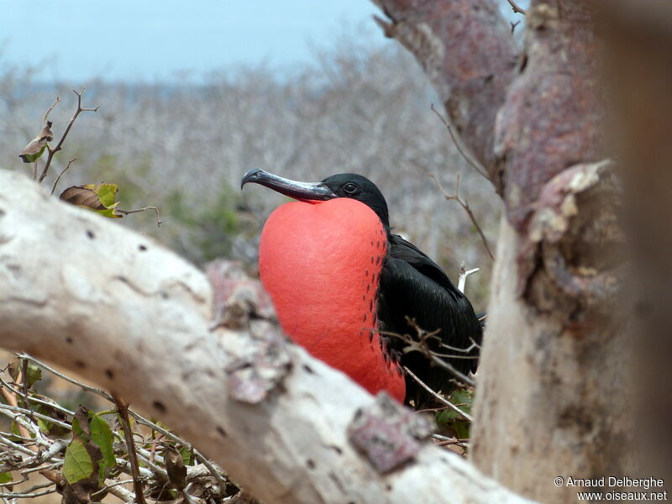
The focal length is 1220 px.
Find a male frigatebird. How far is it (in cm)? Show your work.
Pixel: (360, 287)
Opposite edges: (251, 171), (453, 388)
Apparent size = √((453 - 251)² + (388 - 171)²) = 296 px
Actual size ≈ 33.0 cm
Distance from the camera = focal length · actual size / apparent size = 1220 · 33.0 / 296 = 136.0 cm
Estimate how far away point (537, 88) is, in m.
0.95
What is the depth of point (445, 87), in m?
0.99
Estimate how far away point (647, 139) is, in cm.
87.3
